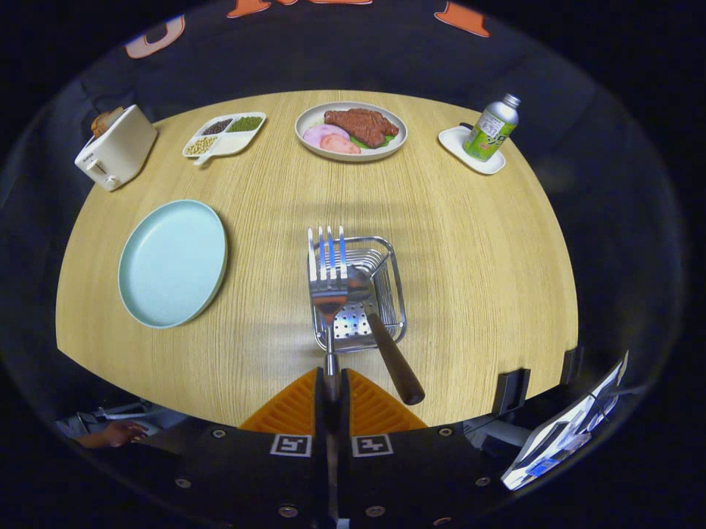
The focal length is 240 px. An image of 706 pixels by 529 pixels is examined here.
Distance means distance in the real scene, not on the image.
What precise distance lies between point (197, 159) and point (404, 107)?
18.93 inches

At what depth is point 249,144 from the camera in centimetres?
37.8

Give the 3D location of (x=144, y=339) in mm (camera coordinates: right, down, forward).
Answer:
(-316, 128, 247)

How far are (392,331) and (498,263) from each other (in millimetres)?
204

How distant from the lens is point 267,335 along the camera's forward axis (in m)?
0.268

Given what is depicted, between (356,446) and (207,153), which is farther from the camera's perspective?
(207,153)

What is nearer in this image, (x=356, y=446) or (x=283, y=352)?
(x=356, y=446)

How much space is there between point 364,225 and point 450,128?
0.354 m

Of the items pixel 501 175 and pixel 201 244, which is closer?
pixel 201 244

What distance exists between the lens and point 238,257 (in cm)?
29.9

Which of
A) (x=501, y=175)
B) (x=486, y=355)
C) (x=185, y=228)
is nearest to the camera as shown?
(x=486, y=355)

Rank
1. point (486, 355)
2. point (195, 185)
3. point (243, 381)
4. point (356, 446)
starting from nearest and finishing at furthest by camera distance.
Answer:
point (356, 446), point (243, 381), point (486, 355), point (195, 185)

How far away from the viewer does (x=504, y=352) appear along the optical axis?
275mm

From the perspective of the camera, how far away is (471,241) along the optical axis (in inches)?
12.97

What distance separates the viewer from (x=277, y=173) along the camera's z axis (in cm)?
35.2

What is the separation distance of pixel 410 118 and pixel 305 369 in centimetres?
57.8

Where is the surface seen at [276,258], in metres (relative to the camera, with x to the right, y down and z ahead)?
(-0.099, -0.009, 0.302)

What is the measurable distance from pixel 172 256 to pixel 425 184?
1.356 feet

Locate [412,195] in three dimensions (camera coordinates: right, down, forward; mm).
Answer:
(93, -123, 350)

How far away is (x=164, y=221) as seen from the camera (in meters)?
0.294

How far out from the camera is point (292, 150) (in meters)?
0.373

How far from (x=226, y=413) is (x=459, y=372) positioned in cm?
31.6

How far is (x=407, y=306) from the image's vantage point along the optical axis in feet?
0.950
